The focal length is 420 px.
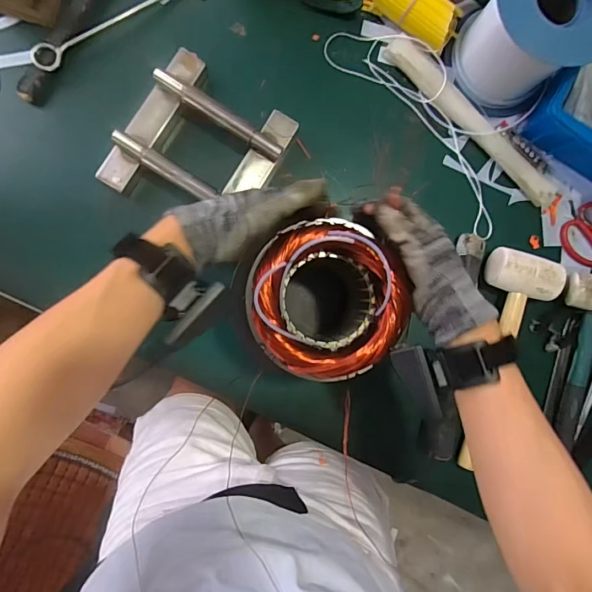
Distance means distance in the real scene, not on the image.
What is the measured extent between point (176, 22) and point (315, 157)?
24.5 cm

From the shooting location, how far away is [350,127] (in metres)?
0.573

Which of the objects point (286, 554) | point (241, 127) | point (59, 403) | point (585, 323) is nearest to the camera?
point (59, 403)

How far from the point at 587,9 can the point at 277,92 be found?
357 millimetres

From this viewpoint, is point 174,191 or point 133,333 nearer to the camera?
point 133,333

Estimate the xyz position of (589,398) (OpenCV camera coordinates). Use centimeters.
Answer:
(40.6, 14.2, 58.5)

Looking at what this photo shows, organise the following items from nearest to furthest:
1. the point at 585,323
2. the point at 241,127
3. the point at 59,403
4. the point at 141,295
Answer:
the point at 59,403, the point at 141,295, the point at 241,127, the point at 585,323

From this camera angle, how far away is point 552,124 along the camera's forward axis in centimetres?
53.8

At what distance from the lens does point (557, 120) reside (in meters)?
0.531

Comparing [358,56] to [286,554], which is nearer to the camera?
[286,554]

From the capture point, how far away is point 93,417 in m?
0.779

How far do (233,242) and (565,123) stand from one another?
0.462 m

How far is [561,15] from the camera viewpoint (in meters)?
0.463

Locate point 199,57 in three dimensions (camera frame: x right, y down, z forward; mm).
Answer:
(-123, -303, 533)

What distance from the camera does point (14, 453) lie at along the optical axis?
24.2 cm

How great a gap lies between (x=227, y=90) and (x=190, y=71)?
0.051m

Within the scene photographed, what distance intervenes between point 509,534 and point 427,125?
1.584ft

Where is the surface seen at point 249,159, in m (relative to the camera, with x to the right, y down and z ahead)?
(-0.059, -0.174, 0.534)

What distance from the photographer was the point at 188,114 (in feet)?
1.799

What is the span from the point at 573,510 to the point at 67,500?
2.480 feet

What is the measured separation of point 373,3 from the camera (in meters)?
0.551

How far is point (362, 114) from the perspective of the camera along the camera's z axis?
1.877 feet

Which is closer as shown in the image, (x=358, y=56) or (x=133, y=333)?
(x=133, y=333)
